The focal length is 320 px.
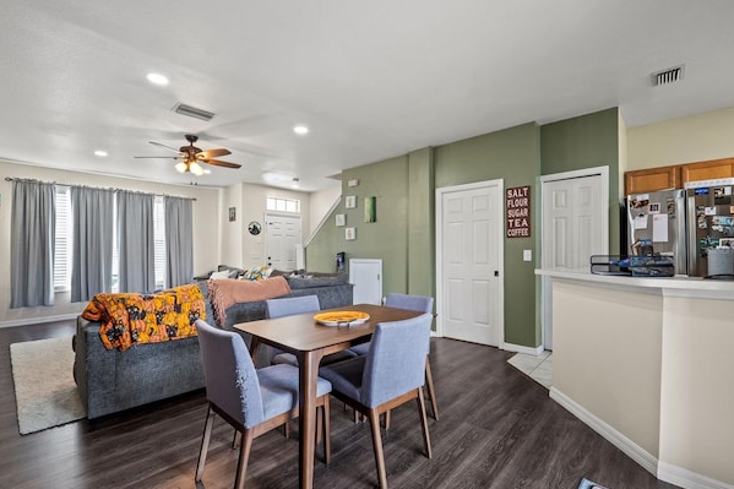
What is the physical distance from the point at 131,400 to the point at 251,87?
270 cm

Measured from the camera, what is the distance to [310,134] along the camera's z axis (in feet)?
13.6

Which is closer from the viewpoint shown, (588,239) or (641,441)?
(641,441)

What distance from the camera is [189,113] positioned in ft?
11.0

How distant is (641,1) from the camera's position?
6.55ft

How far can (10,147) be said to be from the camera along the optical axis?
4340mm

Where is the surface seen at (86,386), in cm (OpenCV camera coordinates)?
(-196, 99, 219)

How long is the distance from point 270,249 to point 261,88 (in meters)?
5.06

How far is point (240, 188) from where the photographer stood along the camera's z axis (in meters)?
7.04

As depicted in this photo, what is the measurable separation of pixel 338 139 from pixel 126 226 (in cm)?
466

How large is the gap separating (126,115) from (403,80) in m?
2.91

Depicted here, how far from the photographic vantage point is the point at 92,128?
3709mm

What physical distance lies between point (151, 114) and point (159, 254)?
13.5 feet

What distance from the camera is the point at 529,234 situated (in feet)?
12.6

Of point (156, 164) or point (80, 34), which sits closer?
point (80, 34)

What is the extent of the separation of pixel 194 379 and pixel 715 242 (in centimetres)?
365

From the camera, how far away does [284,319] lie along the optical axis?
2202mm

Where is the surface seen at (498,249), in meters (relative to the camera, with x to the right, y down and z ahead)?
(1.63, 0.06, 4.10)

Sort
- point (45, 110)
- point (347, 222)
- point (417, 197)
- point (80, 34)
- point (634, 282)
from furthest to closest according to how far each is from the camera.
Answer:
point (347, 222) > point (417, 197) > point (45, 110) > point (80, 34) > point (634, 282)

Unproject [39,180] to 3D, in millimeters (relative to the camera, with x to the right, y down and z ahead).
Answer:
(-5427, -1055, 5230)

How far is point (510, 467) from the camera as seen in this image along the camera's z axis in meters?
1.82

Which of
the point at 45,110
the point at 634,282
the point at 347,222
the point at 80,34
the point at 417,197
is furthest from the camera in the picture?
the point at 347,222

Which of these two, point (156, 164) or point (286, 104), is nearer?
point (286, 104)
